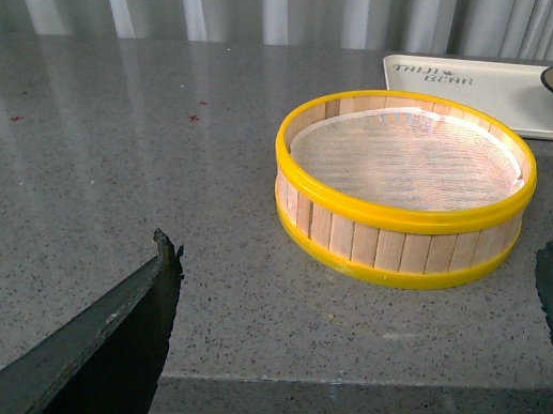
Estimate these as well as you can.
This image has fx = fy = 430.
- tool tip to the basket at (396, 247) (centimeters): 19.5
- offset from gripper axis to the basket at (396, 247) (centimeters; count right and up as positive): 4.6, -11.8
